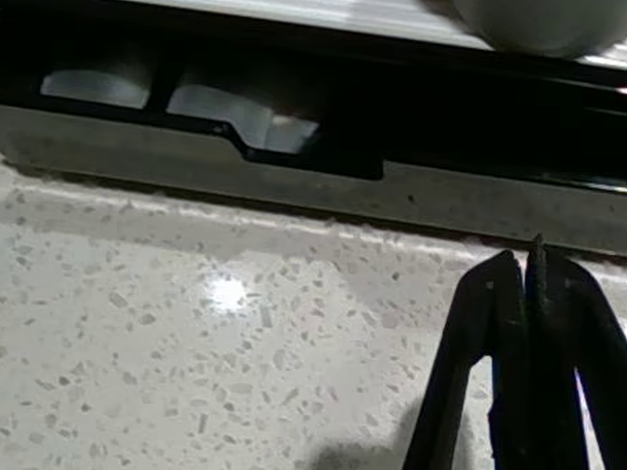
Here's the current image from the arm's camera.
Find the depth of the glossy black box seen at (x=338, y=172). It's roughly 258 mm from the lens.
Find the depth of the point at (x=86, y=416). It's roughly 286 mm from the lens.
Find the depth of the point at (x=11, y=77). It's roughly 283 mm from the lens.
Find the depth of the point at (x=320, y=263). It's roughly 294 mm from the lens.
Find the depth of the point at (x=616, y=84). It's roughly 224 mm from the lens.
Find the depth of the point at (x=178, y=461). It's roughly 276 mm from the lens.
